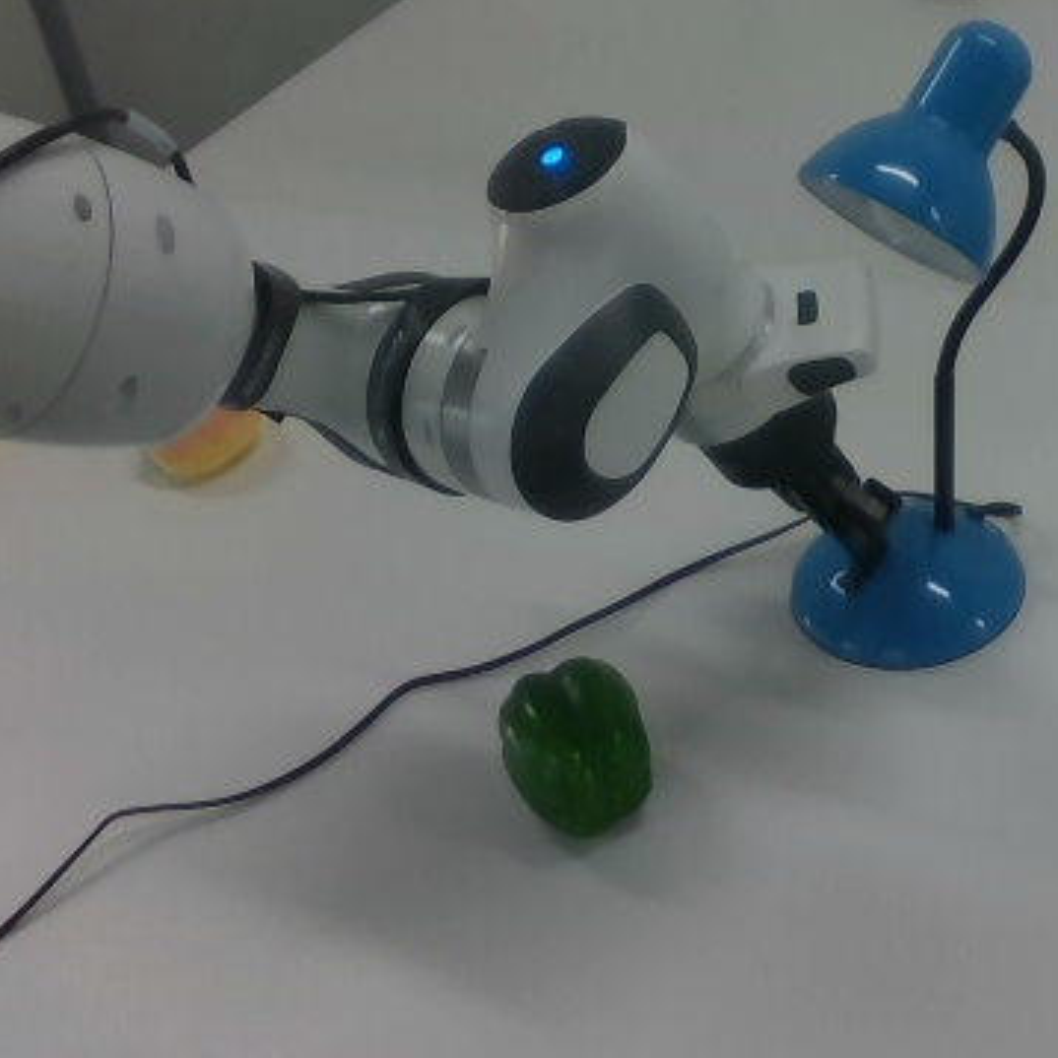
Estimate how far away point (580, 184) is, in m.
0.782
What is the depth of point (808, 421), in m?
0.920
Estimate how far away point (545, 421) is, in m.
0.767
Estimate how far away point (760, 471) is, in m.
0.925
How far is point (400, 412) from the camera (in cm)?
81.4
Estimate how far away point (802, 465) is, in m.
0.928
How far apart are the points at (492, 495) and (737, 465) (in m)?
0.163
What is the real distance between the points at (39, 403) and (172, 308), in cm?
5.3
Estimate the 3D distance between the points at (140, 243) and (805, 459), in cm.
41.6
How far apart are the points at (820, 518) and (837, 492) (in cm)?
4.1
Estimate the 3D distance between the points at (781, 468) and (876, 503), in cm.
5.9
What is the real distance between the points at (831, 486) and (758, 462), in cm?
4.8
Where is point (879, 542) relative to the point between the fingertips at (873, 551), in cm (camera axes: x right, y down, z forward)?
0.2, -0.8, -2.3
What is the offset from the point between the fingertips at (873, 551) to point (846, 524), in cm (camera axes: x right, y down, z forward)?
-1.8, -2.0, -4.5
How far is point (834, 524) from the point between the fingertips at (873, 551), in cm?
6.6
